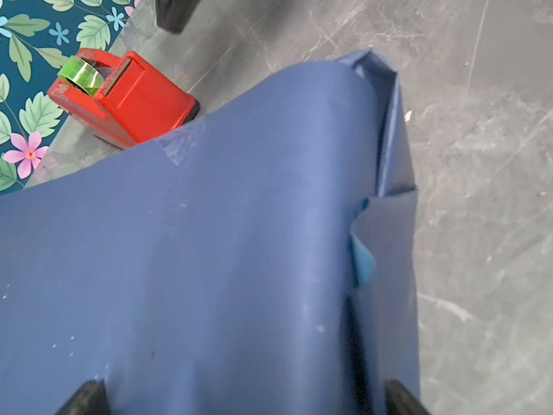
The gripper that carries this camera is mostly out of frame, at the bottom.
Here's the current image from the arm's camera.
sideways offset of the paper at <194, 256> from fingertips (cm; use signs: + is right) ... -1.3
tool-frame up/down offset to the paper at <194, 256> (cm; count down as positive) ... -2.5
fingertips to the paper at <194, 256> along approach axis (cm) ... 2.4
